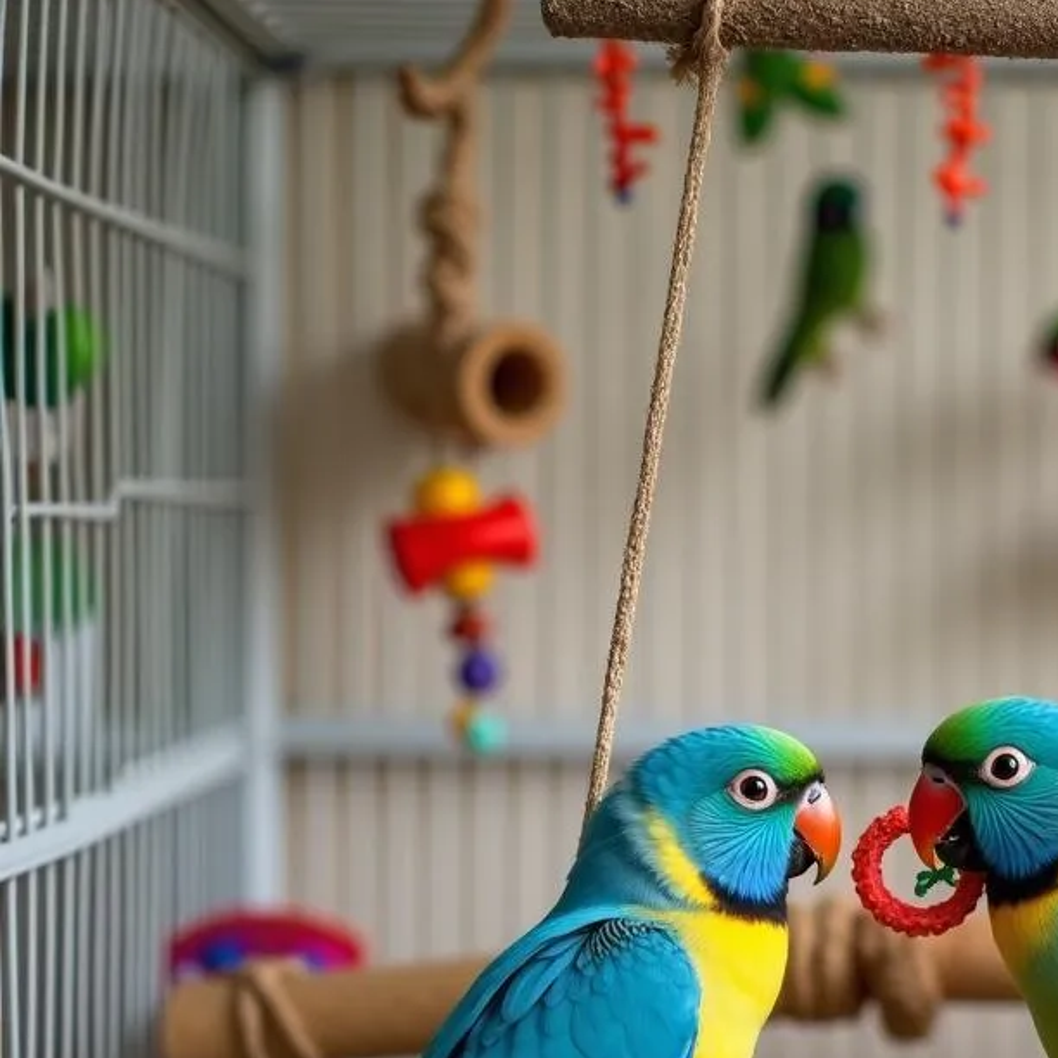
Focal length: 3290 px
Q1. Is the red plastic toy at 263,943 or the hanging rope toy at 465,581 the larger object? Answer in a sentence.
A1. When the hanging rope toy at 465,581 is compared to the red plastic toy at 263,943, the one with the greater longest dimension is the hanging rope toy.

Q2. How big is the green bird toy at 825,286 along its longest side? Round it. Answer in a sentence.
A2. Physically, the green bird toy at 825,286 is about 0.1 m in length.

Q3. So how far away from us is the hanging rope toy at 465,581 in this picture? Round it. Answer in a sentence.
A3. From the viewpoint of this photo, the hanging rope toy at 465,581 is 1.5 m away.

Q4. Find the distance between the red spiral toy at 960,130 and the camera. Round it. Answer in a sentence.
A4. The estimated depth of the red spiral toy at 960,130 from the camera is 1.3 m.

Q5. Quick one: is the green bird toy at 825,286 under 0.09 m wide?
A5. Yes

Q6. Give an estimate of the distance between the green bird toy at 825,286 and the red plastic toy at 263,943. Round it. Answer in a sentence.
A6. The distance of the green bird toy at 825,286 from the red plastic toy at 263,943 is about 0.4 m.

